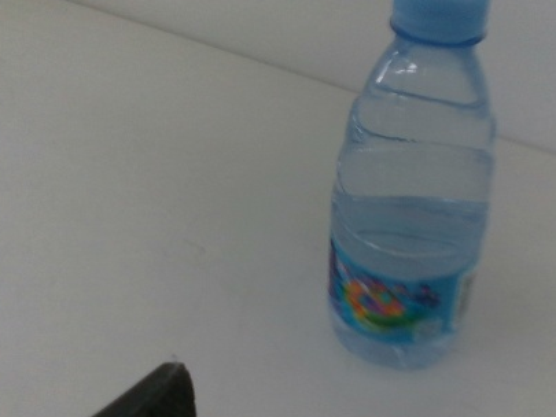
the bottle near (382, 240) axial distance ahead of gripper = 5.2 in.
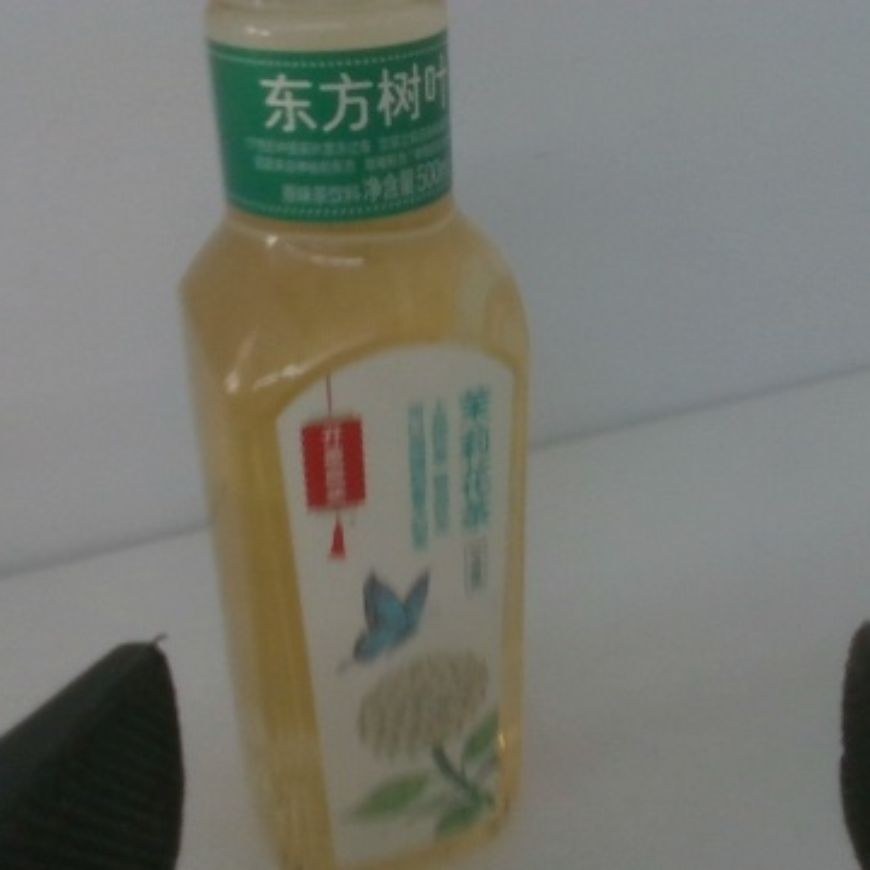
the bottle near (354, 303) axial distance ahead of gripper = 3.2 in.
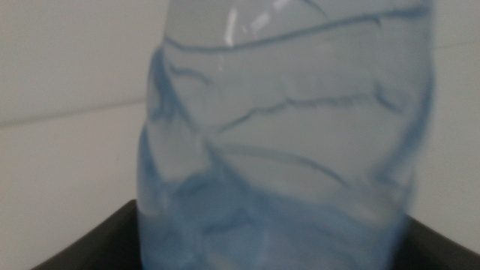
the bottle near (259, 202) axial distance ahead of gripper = 3.4 in.
